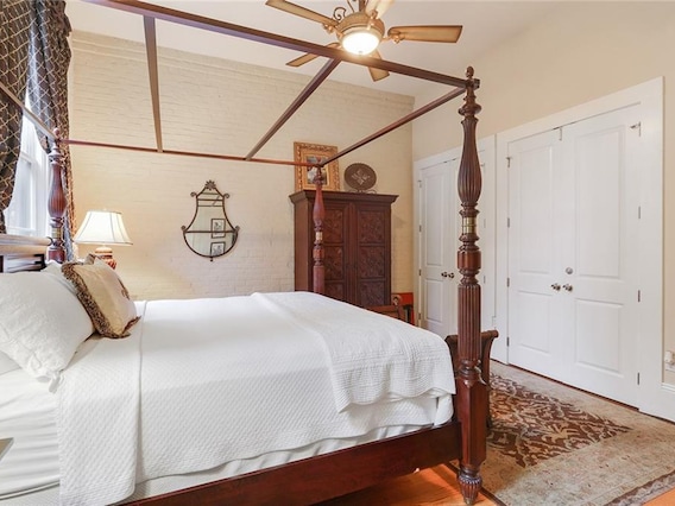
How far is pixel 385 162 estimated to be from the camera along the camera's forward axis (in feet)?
16.2

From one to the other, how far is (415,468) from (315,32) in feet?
12.0

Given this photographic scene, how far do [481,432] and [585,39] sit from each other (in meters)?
3.27

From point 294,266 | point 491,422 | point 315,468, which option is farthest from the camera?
point 294,266

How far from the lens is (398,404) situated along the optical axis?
1509mm

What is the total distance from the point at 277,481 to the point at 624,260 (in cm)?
293

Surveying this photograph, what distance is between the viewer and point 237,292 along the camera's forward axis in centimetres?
409

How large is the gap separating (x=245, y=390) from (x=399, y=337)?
2.24 ft

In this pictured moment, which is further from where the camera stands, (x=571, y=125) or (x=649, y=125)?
(x=571, y=125)

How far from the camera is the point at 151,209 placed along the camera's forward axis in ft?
12.2

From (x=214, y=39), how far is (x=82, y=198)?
2.05 metres

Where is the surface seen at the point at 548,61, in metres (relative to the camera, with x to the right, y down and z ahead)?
(1.92, -1.75, 3.32)

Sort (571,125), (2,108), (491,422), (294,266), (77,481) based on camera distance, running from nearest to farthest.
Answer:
(77,481) → (2,108) → (491,422) → (571,125) → (294,266)

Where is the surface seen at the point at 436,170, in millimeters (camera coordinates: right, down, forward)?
(1269, -1058, 4643)

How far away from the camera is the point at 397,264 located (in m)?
5.00

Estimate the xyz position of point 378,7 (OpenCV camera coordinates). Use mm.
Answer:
(249, -1498, 2209)

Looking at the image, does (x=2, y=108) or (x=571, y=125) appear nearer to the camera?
(x=2, y=108)

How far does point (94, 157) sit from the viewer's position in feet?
11.5

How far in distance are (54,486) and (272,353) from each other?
0.74 meters

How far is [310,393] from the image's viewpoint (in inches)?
52.9

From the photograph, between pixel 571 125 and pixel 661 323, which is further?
pixel 571 125

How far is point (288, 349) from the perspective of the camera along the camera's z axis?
1.40 meters

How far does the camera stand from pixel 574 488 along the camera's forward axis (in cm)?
175
